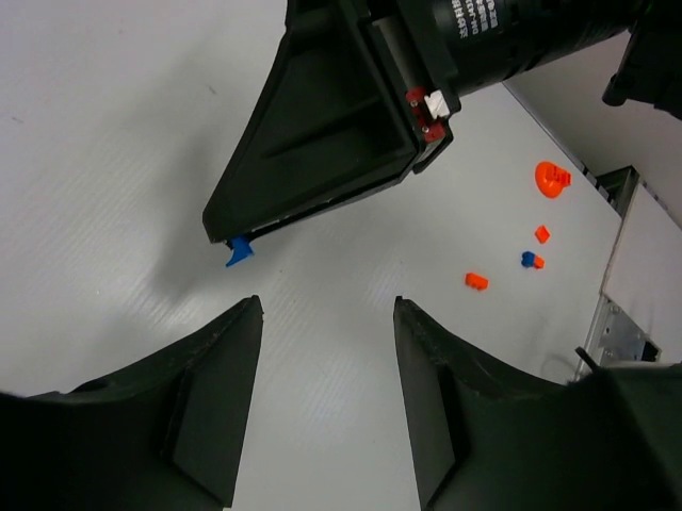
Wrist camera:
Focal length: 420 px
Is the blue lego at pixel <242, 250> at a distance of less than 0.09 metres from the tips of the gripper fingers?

yes

